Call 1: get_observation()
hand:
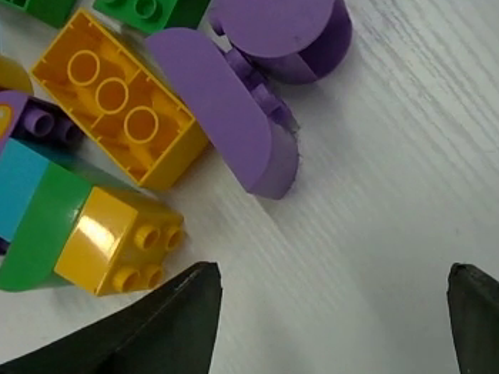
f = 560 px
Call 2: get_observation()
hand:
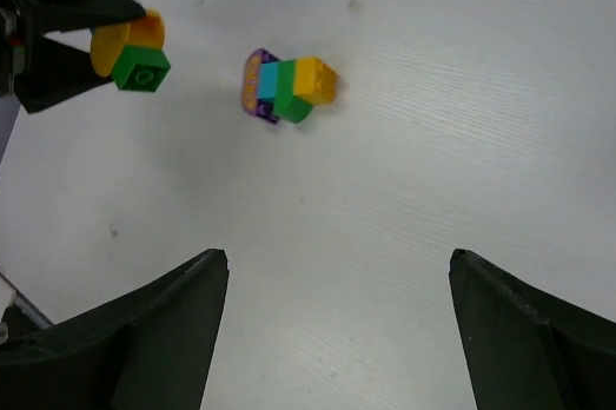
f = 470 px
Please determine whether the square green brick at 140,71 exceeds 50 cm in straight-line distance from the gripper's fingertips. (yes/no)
No
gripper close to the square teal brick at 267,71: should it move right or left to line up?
left
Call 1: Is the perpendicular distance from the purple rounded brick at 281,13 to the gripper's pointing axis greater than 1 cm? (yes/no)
Yes
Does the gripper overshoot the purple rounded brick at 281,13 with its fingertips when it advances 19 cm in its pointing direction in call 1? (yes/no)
Yes
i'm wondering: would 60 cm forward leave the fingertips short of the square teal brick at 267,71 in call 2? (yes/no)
No
